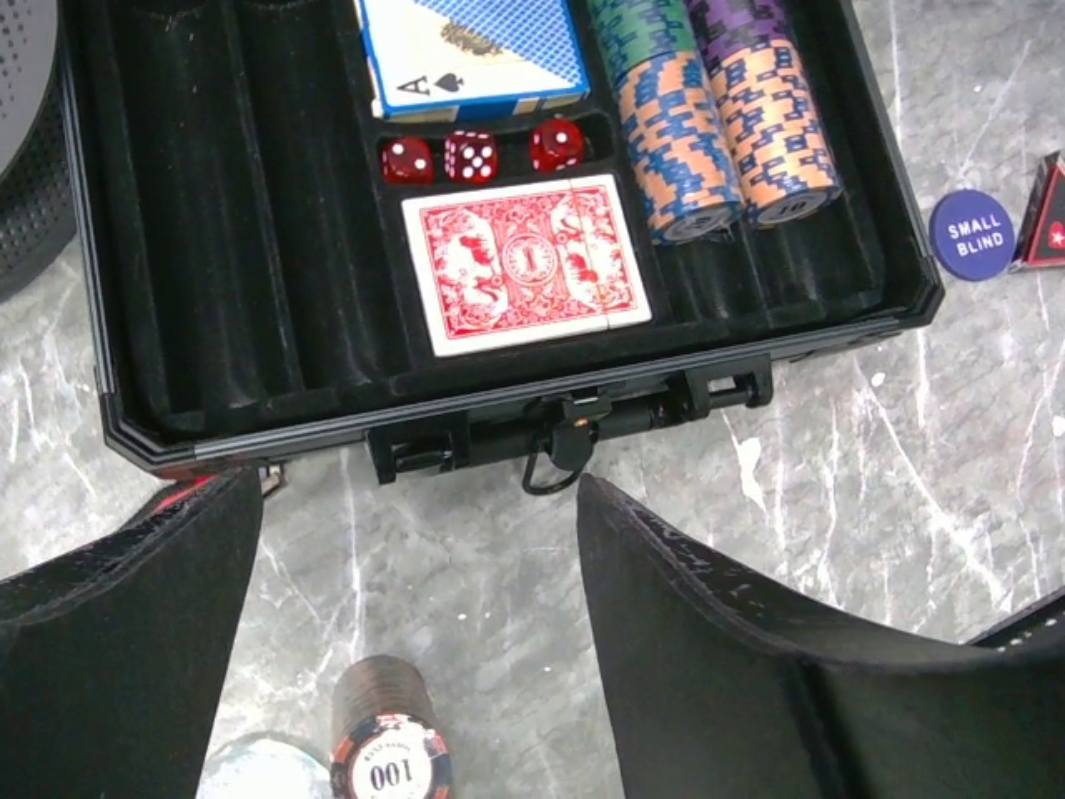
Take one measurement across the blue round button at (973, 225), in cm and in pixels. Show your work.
True span ≈ 4.7 cm
Edge pixels: (973, 190), (973, 280)
Span in pixels = 280 - 190 = 90 px
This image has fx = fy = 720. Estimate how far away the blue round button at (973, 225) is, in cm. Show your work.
Depth = focal length × true span / span in pixels = 720 × 4.7 / 90 = 37.6 cm
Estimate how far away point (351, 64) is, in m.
0.29
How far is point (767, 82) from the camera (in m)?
0.30
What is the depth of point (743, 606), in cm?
8.1
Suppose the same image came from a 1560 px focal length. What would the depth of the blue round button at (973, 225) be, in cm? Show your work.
Depth = focal length × true span / span in pixels = 1560 × 4.7 / 90 = 81.5 cm
